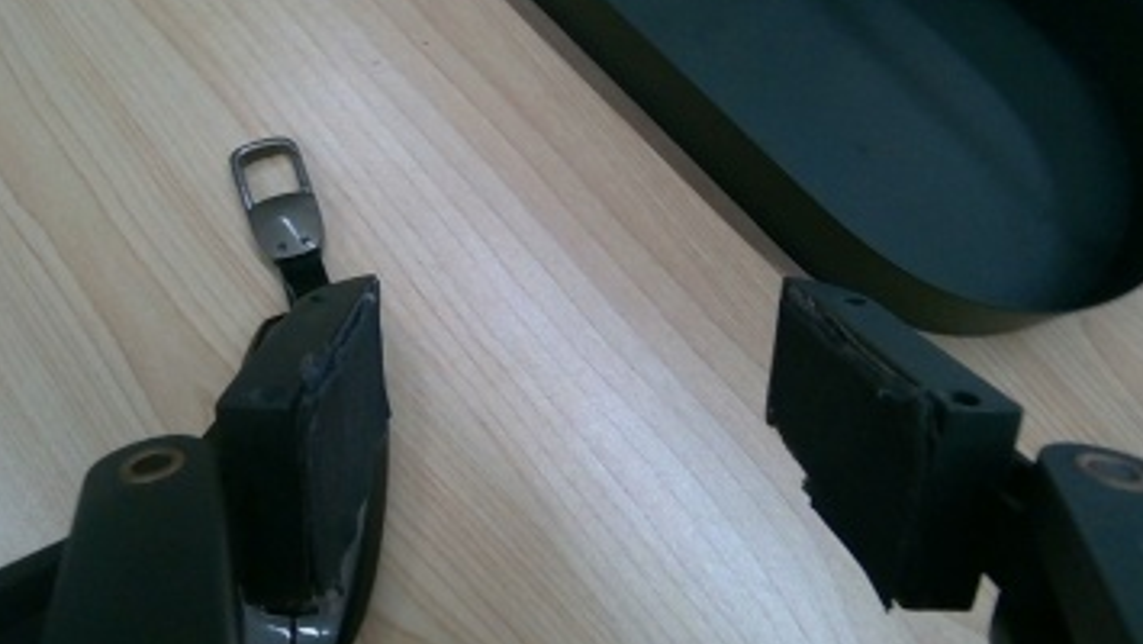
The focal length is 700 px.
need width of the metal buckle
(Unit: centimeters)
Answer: 2.1 cm.
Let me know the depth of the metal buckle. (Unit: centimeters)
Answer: 20.9 cm.
